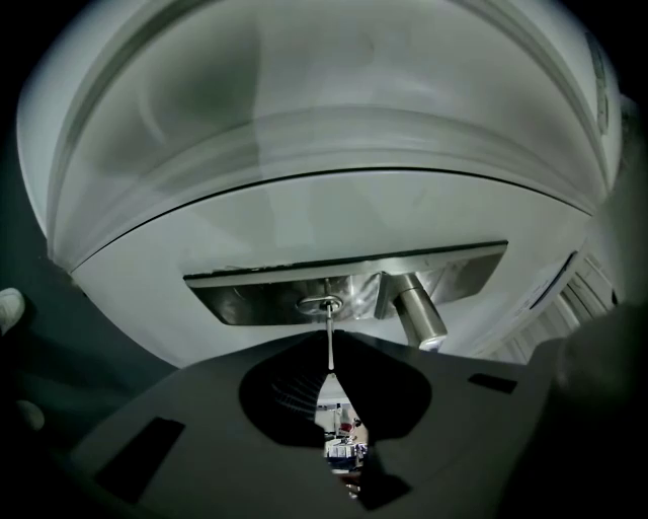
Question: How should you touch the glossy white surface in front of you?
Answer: Gently, to avoid scratching it.

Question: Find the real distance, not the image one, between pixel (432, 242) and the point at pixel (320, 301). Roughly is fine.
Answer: About 102 millimeters

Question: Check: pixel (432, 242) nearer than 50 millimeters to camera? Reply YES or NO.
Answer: NO

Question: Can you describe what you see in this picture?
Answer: You see a large white curved object with a shiny metal plate and a cylindrical metal piece, with dark gripper parts in the foreground and a dark floor to the left.

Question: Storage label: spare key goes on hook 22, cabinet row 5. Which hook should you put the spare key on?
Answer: The spare key should go on hook 22.

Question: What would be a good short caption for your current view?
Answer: A wide-angle close-up of a glossy white surface with shiny metal fittings, seen over a dark gripper.

